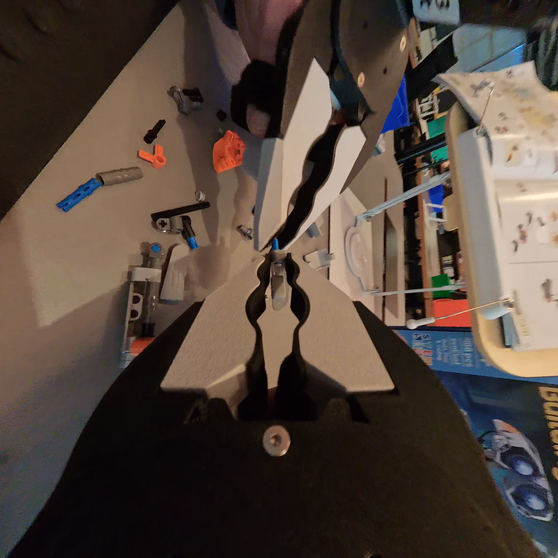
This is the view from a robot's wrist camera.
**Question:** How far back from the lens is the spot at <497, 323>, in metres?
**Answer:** Roughly 0.251 m from the viewpoint.

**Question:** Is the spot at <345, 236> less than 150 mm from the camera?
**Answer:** No.

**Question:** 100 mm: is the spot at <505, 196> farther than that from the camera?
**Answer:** Yes.

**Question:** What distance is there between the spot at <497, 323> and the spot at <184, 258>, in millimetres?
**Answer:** Roughly 319 mm.

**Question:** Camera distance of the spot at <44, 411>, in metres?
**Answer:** That's 0.107 m.

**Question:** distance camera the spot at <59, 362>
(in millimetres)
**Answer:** 112 mm.

